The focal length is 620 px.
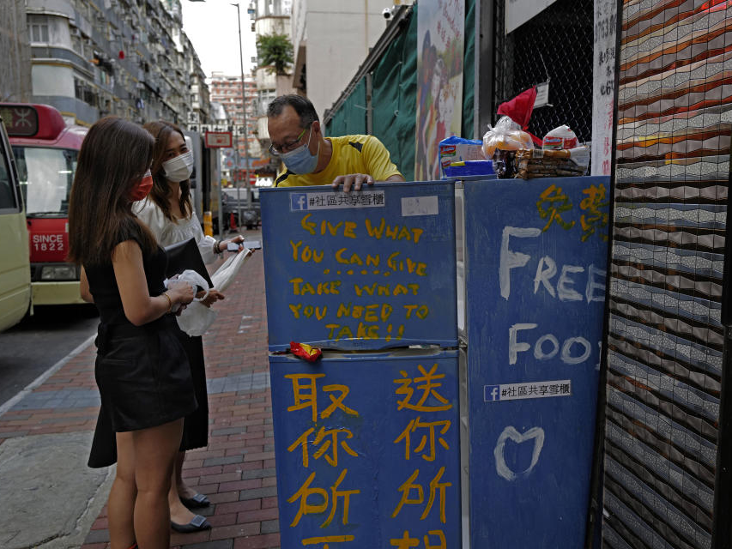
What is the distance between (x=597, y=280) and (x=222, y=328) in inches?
264

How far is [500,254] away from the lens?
88.9 inches

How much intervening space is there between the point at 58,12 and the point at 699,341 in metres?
39.4

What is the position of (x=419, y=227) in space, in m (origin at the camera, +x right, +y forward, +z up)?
(0.19, 2.25, 0.17)

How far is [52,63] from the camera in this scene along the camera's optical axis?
3397 centimetres

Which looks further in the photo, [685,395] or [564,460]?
[564,460]

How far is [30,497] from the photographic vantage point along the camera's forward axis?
3582mm

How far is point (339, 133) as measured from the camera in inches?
602

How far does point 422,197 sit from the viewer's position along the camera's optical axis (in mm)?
2246

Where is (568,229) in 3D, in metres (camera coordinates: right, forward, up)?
(0.74, 2.27, 0.16)

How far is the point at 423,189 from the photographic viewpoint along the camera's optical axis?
2250 mm

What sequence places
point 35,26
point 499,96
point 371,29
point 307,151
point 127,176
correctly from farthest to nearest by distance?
point 35,26, point 371,29, point 499,96, point 307,151, point 127,176

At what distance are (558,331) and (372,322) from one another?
2.28 ft

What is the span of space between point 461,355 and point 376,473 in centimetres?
55

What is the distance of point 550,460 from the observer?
2.37m

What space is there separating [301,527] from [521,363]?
3.37ft

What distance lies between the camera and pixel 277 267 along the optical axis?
225 cm

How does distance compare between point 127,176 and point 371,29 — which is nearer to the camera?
point 127,176

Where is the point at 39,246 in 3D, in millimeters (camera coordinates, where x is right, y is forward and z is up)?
(-4439, 8501, 379)

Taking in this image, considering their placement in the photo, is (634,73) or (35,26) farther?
(35,26)

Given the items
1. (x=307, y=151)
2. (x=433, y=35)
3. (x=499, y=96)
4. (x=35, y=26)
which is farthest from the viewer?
(x=35, y=26)

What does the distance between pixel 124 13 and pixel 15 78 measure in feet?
107

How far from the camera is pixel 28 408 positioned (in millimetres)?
5209
